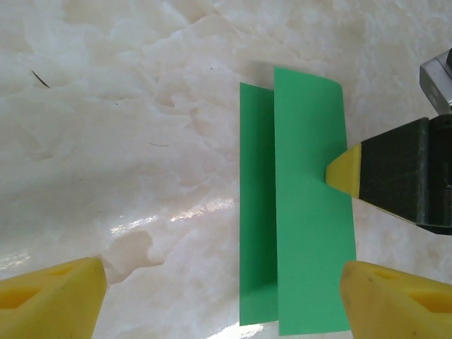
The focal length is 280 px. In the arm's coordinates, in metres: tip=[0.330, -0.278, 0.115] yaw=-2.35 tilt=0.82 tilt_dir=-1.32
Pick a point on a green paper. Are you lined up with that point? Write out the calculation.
Green paper: at (314, 215)
Where the gripper would land, going straight down: (148, 253)
Error right in the picture ≈ 0.106 m
Error up in the picture ≈ 0.026 m
Picture right, in the arm's axes = (cos(yaw), sin(yaw)) = (cos(-2.35), sin(-2.35)) = (-0.703, -0.711)
Picture up, in the arm's axes = (-sin(yaw), cos(yaw)) = (0.711, -0.703)
Move = error right × picture right + error up × picture up = 0.106 × (-0.703, -0.711) + 0.026 × (0.711, -0.703) = (-0.056, -0.094) m
Target = tip + move = (0.330, -0.278) + (-0.056, -0.094) = (0.274, -0.372) m
Length of the move = √((-0.056)² + (-0.094)²) = 0.109 m
Lined up (within 0.02 m)? 0.109 ≥ 0.02, so no
